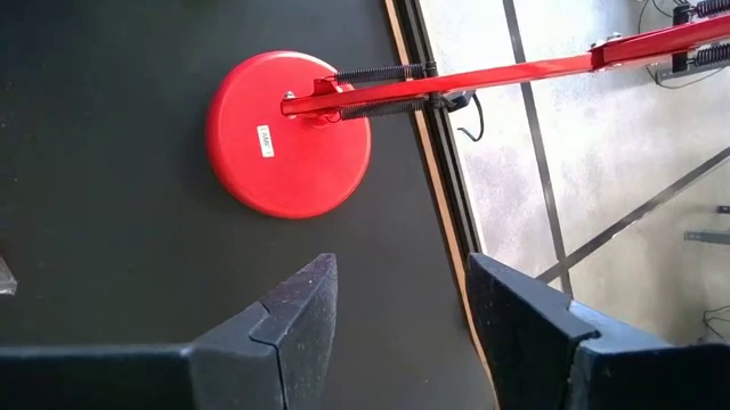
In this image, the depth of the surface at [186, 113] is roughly 0.30 metres.
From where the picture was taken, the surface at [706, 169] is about 2.86 metres away.
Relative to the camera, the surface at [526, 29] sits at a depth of 1.79 metres.
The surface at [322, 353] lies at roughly 0.09 metres from the camera.
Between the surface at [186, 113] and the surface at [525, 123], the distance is 1.78 metres.
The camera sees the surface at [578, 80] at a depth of 2.02 metres.
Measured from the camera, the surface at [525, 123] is 1.80 metres away.
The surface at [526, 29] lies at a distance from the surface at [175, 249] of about 1.96 metres.
